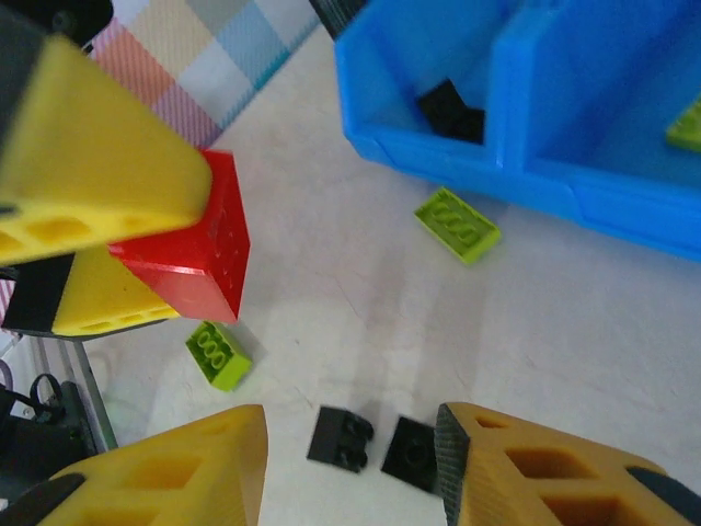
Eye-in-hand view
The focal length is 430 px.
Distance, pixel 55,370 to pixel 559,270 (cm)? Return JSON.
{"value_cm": 55.0}
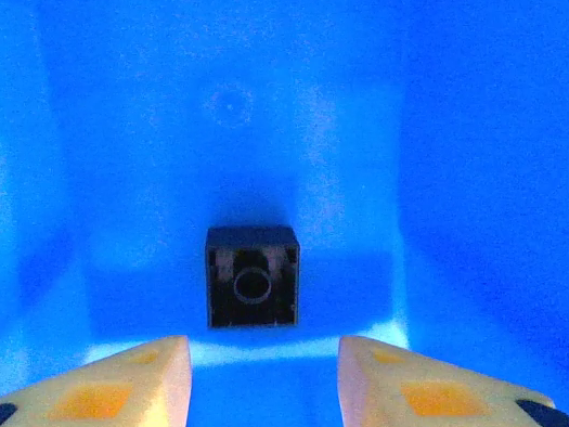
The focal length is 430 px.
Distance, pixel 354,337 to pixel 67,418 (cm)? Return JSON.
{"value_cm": 5.3}
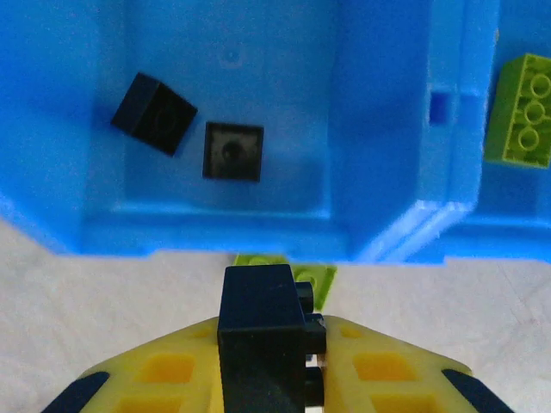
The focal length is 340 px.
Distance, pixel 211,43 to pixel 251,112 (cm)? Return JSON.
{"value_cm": 4.7}
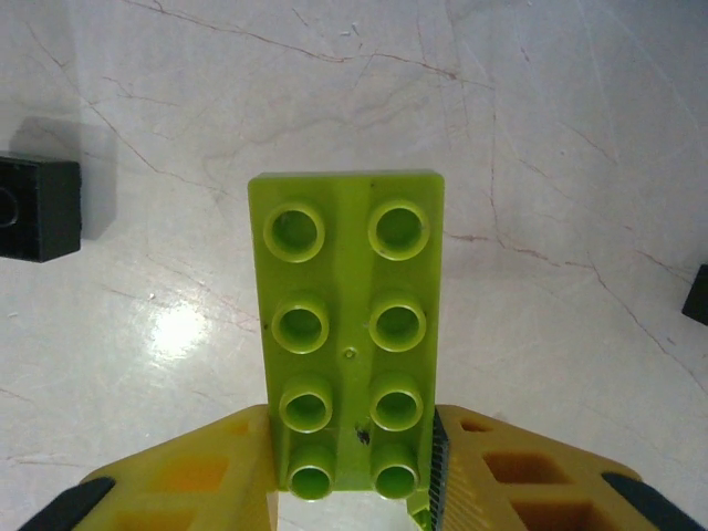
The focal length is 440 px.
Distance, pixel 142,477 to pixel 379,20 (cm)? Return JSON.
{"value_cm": 13.8}
